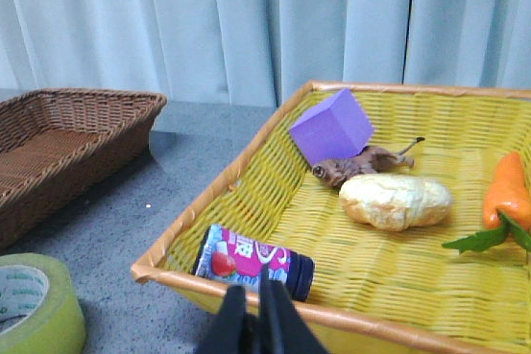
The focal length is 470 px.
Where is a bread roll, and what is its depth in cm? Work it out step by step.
Location: (395, 202)
Edges: (341, 202), (452, 202)
Size in pixels = 452 − 341 = 111 px
Actual size ≈ 9.4 cm
Distance = focal length × actual size ÷ size in pixels = 470 × 9.4 ÷ 111 = 39.8 cm
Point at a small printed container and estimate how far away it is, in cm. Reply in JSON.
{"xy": [255, 262], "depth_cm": 32.3}
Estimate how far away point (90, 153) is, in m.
0.50
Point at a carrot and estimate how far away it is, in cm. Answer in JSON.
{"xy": [507, 192], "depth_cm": 40.7}
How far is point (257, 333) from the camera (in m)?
0.10
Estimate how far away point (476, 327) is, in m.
0.33
